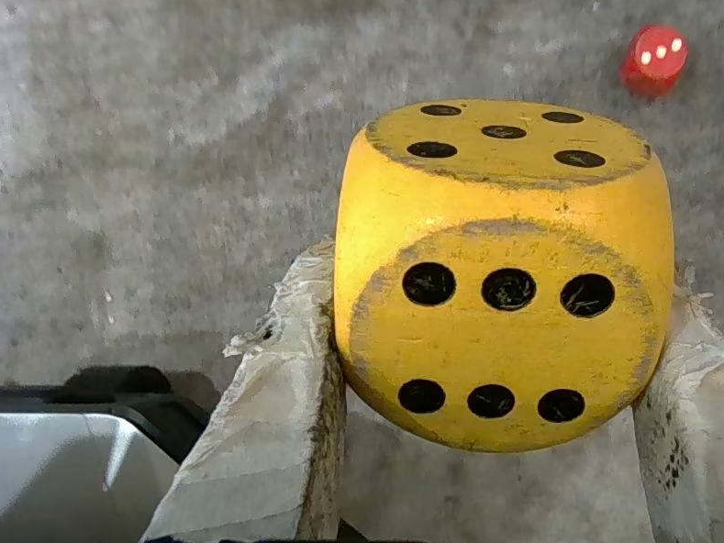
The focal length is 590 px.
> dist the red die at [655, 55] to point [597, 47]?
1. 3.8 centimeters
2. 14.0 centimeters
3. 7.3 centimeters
3.
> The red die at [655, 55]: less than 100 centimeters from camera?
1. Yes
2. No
1.
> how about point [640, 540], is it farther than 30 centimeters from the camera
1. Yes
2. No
1.
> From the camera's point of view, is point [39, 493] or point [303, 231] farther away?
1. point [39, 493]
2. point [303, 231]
2.
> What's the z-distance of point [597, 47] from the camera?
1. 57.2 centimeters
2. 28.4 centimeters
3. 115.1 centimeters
1.
